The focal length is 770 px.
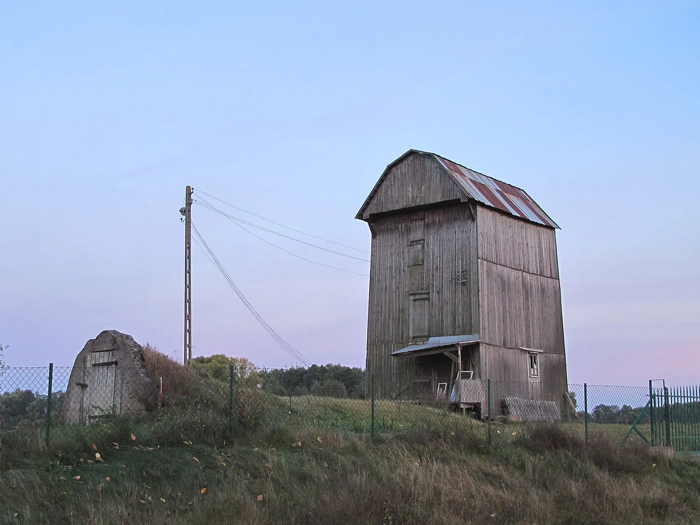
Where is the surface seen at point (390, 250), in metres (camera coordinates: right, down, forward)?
(1.77, -0.52, 34.49)

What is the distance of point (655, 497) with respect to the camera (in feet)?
50.4

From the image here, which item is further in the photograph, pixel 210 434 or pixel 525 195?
pixel 525 195

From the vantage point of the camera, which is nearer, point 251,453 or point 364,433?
point 251,453

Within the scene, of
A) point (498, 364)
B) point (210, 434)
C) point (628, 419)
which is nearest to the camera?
point (210, 434)

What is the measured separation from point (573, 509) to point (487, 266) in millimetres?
18618

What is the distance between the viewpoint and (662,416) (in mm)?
21519

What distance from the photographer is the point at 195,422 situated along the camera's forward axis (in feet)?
49.1

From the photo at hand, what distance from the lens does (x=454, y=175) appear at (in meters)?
32.7

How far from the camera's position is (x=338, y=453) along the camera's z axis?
14.9 m

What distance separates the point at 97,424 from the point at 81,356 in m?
5.61

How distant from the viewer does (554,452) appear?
17.3m

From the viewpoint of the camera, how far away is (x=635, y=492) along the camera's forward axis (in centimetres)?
1529

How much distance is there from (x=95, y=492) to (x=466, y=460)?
750 centimetres

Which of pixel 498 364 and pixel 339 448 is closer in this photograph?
pixel 339 448

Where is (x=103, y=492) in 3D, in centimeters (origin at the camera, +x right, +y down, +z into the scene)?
(-373, 348, 1152)

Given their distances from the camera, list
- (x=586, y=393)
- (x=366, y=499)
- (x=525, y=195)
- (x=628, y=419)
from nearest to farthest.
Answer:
(x=366, y=499) < (x=586, y=393) < (x=628, y=419) < (x=525, y=195)

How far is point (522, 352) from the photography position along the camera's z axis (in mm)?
33371

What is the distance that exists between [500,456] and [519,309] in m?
17.6

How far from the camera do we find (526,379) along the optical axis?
33349 mm

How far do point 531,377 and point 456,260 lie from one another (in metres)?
6.28

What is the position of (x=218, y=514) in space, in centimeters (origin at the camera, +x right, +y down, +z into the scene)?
(-192, 369, 1115)

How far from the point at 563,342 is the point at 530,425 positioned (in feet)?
61.2
